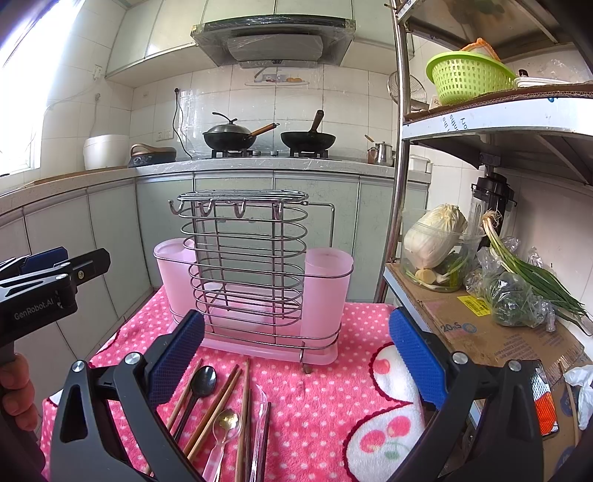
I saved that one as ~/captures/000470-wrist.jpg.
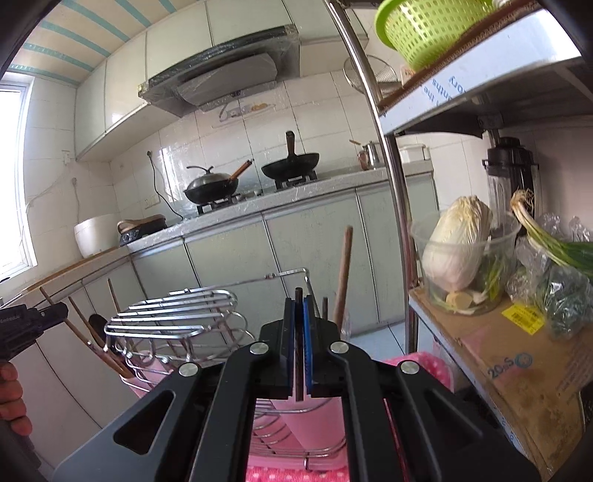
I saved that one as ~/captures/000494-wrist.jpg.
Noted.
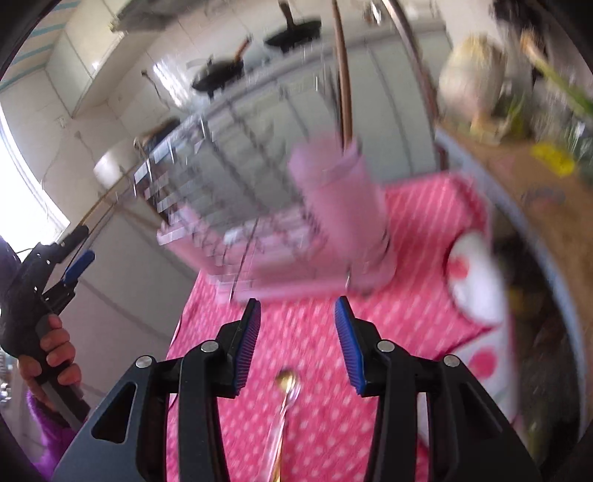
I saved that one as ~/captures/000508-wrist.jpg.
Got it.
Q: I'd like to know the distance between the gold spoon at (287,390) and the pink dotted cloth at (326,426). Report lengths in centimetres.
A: 6.4 centimeters.
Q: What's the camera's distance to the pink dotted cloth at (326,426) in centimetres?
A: 17.5 centimeters.
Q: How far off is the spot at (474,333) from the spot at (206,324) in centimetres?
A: 38.6 centimeters.
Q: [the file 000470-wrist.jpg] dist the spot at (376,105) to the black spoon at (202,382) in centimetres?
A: 178.0 centimeters.
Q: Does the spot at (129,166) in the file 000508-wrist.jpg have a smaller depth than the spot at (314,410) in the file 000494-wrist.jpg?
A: No.
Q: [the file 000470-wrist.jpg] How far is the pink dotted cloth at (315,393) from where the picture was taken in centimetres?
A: 26.0 centimeters.
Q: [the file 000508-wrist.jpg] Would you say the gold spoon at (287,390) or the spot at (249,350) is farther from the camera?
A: The gold spoon at (287,390).
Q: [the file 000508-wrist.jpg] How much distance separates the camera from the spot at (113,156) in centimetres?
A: 94.9 centimeters.
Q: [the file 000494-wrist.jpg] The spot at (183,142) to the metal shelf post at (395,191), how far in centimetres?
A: 152.3 centimeters.
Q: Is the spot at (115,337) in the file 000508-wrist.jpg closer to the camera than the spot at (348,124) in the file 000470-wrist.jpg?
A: Yes.
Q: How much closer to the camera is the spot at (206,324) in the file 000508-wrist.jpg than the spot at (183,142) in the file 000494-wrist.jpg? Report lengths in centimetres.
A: 102.5 centimeters.
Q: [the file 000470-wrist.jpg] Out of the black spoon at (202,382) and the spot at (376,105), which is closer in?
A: The black spoon at (202,382).
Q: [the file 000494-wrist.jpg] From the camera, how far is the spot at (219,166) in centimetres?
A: 142.3 centimeters.
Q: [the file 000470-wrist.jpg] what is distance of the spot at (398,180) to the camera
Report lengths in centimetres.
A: 55.7 centimeters.
